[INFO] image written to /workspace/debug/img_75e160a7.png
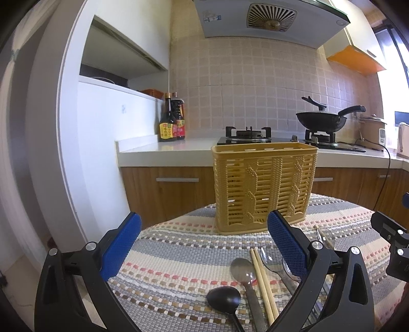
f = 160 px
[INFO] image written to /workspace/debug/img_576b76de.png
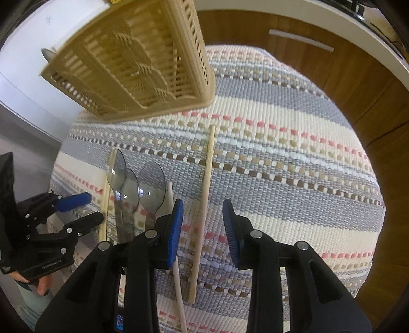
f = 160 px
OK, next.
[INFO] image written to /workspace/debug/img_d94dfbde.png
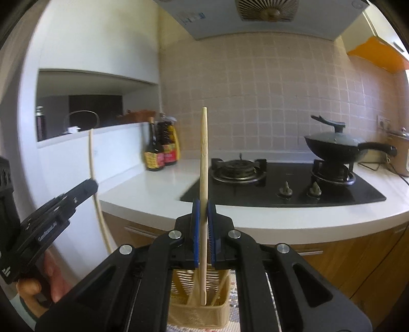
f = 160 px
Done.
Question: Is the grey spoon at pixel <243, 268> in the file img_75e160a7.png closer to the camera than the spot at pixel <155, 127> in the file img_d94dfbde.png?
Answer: Yes.

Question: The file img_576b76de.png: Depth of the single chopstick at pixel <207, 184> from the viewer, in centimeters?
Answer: Approx. 15.7 cm.

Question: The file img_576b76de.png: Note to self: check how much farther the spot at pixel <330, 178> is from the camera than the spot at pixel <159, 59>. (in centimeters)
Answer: Approx. 2.2 cm.

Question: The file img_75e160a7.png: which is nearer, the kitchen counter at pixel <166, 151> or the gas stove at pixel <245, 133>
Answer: The kitchen counter.

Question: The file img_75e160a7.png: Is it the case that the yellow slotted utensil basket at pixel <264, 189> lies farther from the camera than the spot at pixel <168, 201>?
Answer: No.

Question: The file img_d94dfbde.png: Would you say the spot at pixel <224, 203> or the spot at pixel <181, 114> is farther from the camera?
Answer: The spot at pixel <181, 114>.

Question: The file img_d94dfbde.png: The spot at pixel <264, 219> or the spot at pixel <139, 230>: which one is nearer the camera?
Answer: The spot at pixel <264, 219>.

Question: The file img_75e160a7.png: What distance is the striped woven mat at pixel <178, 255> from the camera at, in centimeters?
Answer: Approx. 22.3 cm.

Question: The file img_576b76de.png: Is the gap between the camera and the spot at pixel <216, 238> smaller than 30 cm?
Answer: Yes.

